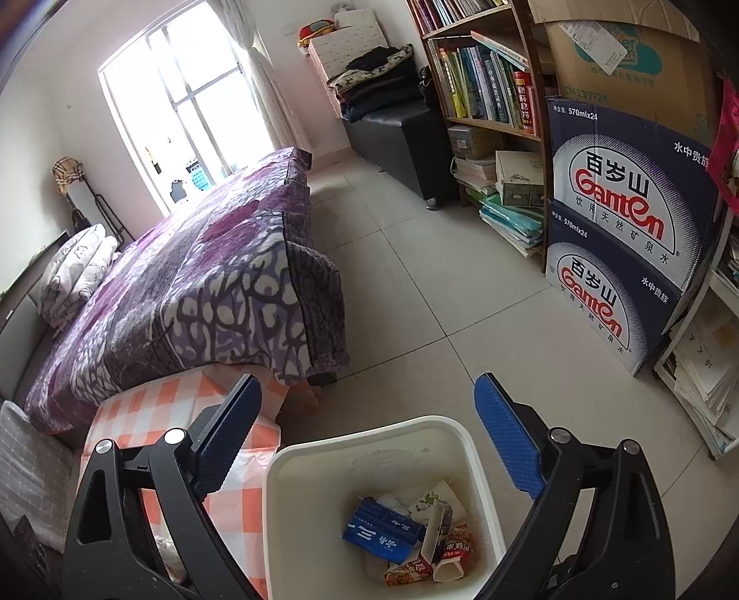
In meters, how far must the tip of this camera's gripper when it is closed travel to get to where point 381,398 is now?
0.486

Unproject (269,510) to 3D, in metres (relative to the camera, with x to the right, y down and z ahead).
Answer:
(-0.106, 0.220, 0.228)

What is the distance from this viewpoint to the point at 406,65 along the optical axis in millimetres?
1181

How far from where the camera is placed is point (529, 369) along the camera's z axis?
0.515 metres

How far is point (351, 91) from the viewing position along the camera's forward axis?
125.2 cm

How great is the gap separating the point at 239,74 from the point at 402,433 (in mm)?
2631

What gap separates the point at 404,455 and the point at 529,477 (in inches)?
10.85

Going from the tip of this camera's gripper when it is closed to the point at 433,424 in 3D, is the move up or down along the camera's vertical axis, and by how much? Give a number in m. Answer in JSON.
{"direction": "down", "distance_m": 0.085}

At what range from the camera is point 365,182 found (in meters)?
1.581

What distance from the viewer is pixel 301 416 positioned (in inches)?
23.75

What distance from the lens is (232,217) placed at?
66.3 cm

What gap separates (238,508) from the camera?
23.2 centimetres

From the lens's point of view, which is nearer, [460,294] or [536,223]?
[536,223]

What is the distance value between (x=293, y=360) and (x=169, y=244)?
2.341ft

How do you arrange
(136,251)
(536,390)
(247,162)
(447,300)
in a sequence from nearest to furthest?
(536,390)
(447,300)
(136,251)
(247,162)

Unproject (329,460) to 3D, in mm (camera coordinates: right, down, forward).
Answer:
(-47, 183, 289)

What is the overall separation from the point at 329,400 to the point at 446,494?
0.342 metres

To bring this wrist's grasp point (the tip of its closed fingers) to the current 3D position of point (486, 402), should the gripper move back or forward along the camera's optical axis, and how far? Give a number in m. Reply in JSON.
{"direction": "back", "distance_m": 0.033}

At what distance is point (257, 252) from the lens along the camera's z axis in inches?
18.10

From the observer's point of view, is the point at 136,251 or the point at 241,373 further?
the point at 136,251

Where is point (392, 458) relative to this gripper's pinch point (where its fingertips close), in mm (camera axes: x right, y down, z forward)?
(26, 151, 176)

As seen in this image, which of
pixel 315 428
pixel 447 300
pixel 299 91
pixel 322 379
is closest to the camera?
pixel 315 428

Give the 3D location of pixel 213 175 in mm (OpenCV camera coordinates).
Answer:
(-1374, -1115, 2060)

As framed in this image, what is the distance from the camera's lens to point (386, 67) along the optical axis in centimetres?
116.9

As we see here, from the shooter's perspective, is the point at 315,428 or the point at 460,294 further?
the point at 460,294

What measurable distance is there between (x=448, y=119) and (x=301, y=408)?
0.971 metres

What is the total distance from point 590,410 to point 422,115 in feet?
3.174
